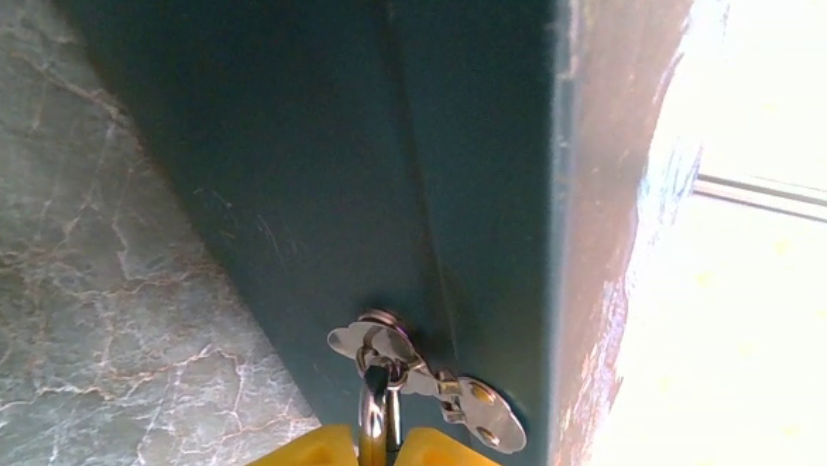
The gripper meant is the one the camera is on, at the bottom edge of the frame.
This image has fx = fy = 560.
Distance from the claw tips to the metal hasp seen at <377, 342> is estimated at 2.0cm.
